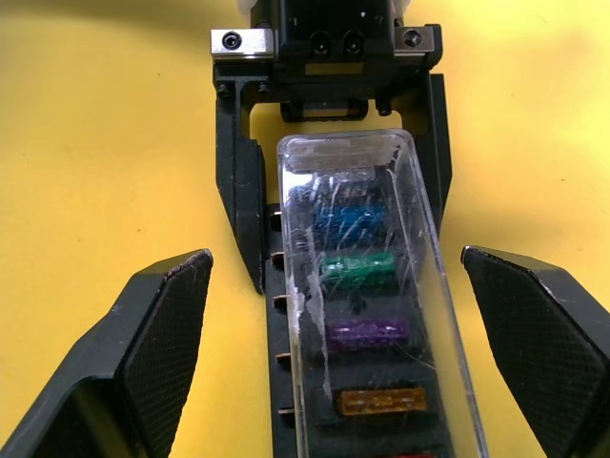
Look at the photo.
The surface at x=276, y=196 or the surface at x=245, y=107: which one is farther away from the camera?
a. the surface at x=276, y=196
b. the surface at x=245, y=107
a.
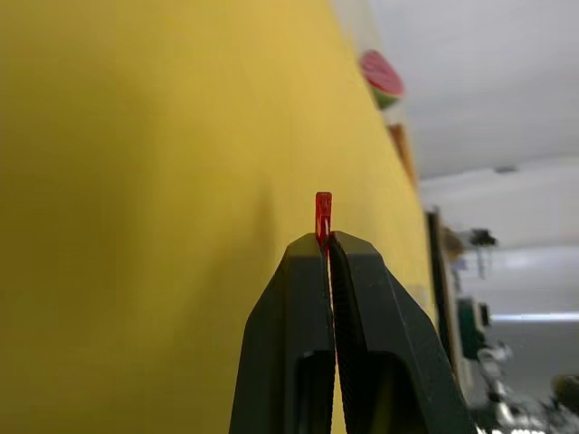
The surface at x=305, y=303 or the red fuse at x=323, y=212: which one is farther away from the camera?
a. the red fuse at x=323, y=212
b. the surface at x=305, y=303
a.
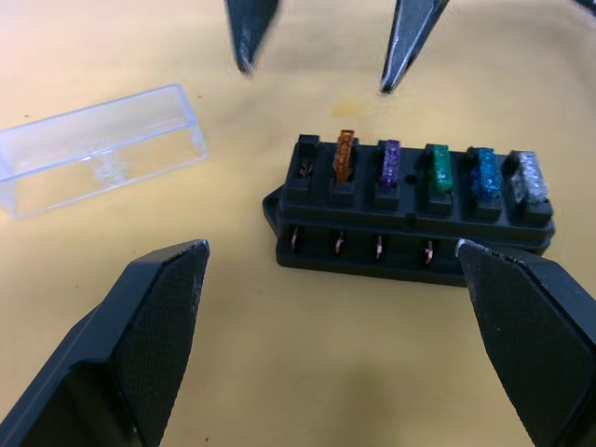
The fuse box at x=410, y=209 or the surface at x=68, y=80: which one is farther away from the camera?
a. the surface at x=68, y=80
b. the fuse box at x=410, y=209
a.
